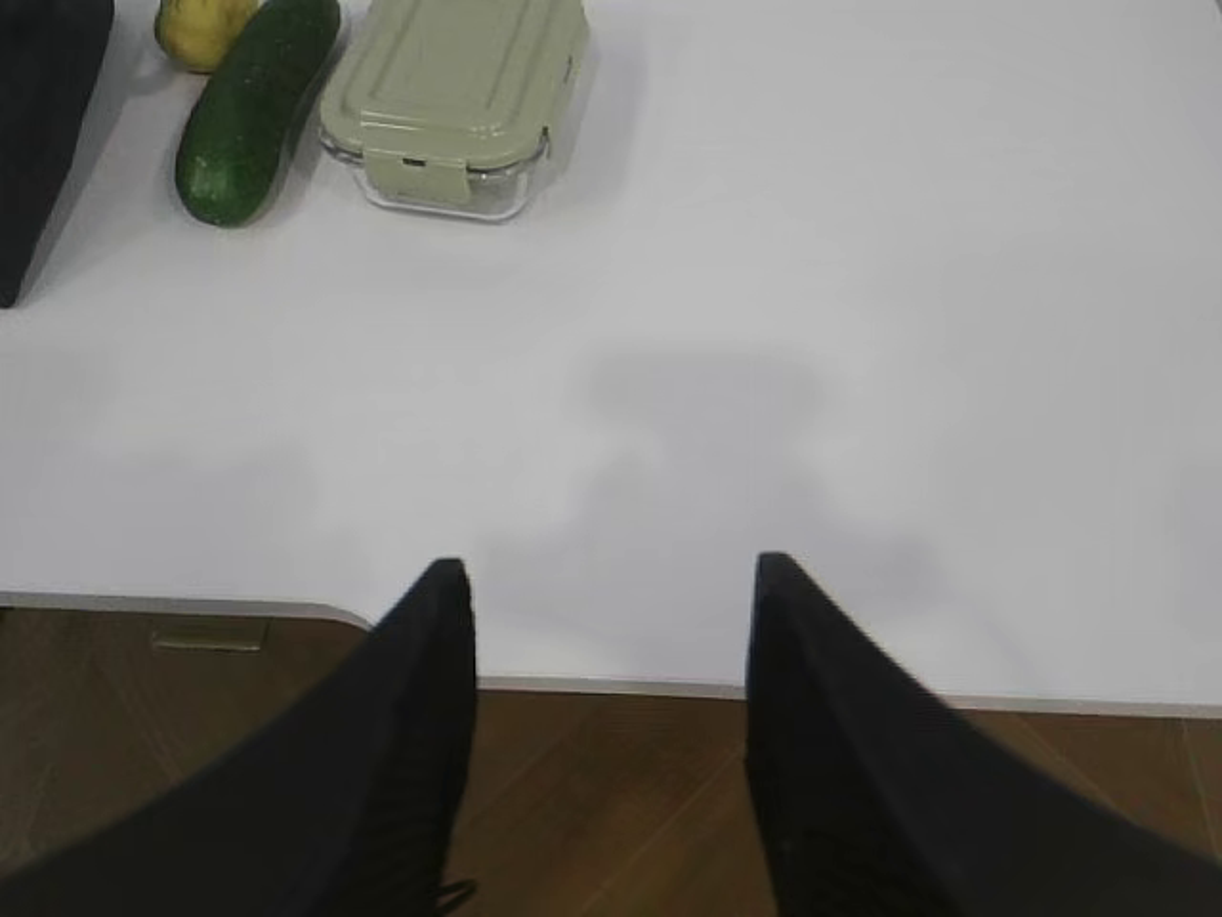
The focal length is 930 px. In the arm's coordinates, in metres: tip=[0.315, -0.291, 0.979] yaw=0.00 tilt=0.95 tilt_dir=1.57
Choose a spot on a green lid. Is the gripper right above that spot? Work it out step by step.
Green lid: at (447, 86)
Spot straight below the gripper: (602, 833)
Error right in the image ≈ -0.064 m
Error up in the image ≈ 0.298 m
Image right, in the arm's axes = (cos(yaw), sin(yaw)) = (cos(0.00), sin(0.00)) = (1.000, 0.000)
Image up, in the arm's axes = (-sin(yaw), cos(yaw)) = (0.000, 1.000)
Move = error right · image right + error up · image up = -0.064 · (1.000, 0.000) + 0.298 · (0.000, 1.000) = (-0.064, 0.298) m
New position = tip + move = (0.315, -0.291) + (-0.064, 0.298) = (0.251, 0.007) m
Length of the move = √((-0.064)² + 0.298²) = 0.305 m
Lined up (within 0.02 m)? 0.305 ≥ 0.02, so no
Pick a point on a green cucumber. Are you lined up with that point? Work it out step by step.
Green cucumber: at (239, 132)
Spot straight below the gripper: (602, 833)
Error right in the image ≈ -0.160 m
Error up in the image ≈ 0.294 m
Image right, in the arm's axes = (cos(yaw), sin(yaw)) = (cos(0.00), sin(0.00)) = (1.000, 0.000)
Image up, in the arm's axes = (-sin(yaw), cos(yaw)) = (0.000, 1.000)
Move = error right · image right + error up · image up = -0.160 · (1.000, 0.000) + 0.294 · (0.000, 1.000) = (-0.160, 0.294) m
New position = tip + move = (0.315, -0.291) + (-0.160, 0.294) = (0.155, 0.003) m
Length of the move = √((-0.160)² + 0.294²) = 0.335 m
Lined up (within 0.02 m)? 0.335 ≥ 0.02, so no
